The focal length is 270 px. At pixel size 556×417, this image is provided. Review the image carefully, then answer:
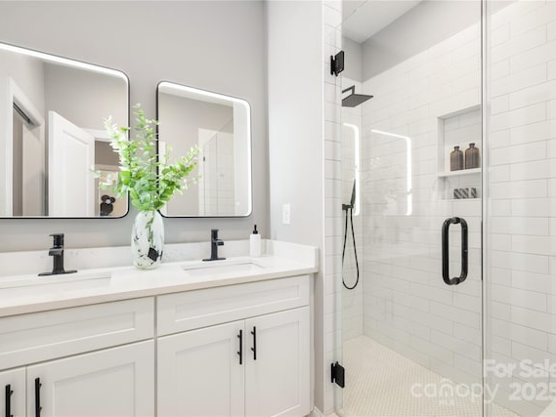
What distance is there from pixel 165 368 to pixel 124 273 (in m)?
0.50

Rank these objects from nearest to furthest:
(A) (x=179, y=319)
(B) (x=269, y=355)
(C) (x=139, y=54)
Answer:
(A) (x=179, y=319) < (B) (x=269, y=355) < (C) (x=139, y=54)

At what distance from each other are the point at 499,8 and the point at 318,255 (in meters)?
1.52

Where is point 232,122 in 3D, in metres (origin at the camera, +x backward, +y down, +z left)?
(-1.90, -0.60, 0.32)

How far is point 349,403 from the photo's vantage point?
1.58 m

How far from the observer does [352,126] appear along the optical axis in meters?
1.55

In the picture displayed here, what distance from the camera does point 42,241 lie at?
1.35 metres

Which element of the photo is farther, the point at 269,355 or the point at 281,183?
the point at 281,183

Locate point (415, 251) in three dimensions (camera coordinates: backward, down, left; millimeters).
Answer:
(-1507, 232, -744)

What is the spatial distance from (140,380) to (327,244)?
3.42ft

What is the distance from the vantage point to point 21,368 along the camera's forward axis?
882 mm

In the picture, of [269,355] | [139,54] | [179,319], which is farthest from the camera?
[139,54]

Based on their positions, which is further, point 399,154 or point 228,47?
point 228,47

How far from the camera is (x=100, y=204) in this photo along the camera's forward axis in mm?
1486

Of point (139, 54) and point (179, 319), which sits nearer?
point (179, 319)

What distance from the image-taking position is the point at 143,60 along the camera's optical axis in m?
1.62

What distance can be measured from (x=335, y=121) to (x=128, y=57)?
1262 millimetres

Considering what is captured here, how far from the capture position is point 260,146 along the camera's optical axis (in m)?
2.00

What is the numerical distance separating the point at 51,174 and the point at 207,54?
119 centimetres

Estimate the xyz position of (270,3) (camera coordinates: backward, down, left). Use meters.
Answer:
(-1.97, -1.47, 0.06)

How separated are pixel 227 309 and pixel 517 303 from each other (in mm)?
1498

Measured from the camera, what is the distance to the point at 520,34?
1427mm

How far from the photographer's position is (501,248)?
1449 millimetres
